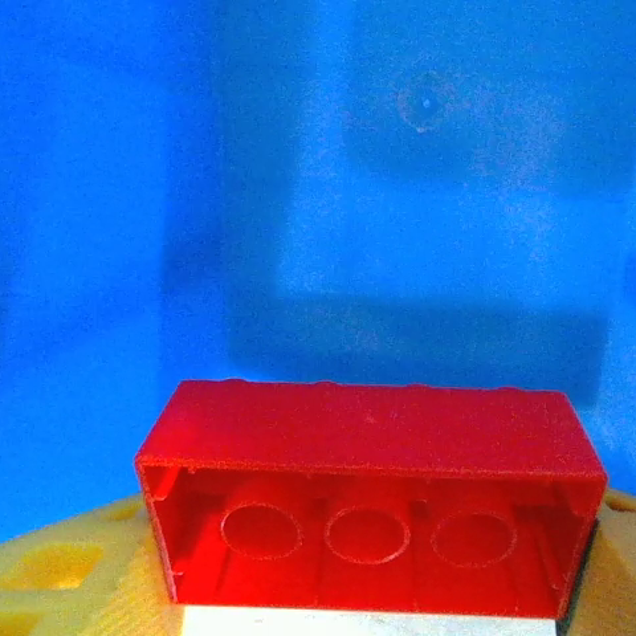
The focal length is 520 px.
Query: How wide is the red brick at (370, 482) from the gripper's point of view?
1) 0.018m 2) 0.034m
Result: 2)
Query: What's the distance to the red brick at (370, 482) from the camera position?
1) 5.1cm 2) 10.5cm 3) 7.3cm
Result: 3)
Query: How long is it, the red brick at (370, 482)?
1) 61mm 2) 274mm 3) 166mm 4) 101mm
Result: 1)
